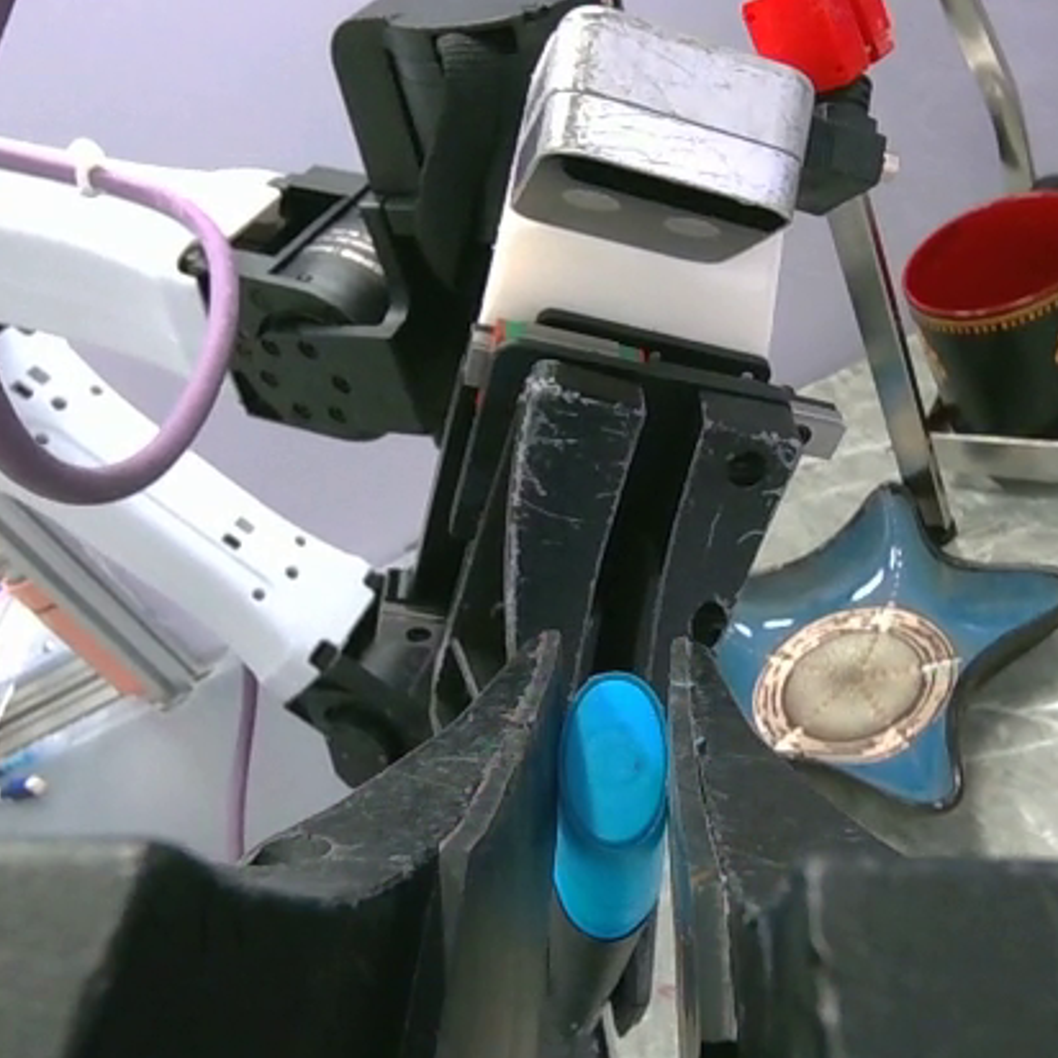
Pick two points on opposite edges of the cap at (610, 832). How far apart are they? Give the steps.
Real size ≈ 4.0 cm
Opposite edges: (603, 946), (620, 674)
Size in the image = √((620 − 603)² + (946 − 674)²) = 273 px
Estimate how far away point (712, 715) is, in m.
0.11
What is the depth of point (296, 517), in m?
0.79
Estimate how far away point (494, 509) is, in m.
0.20
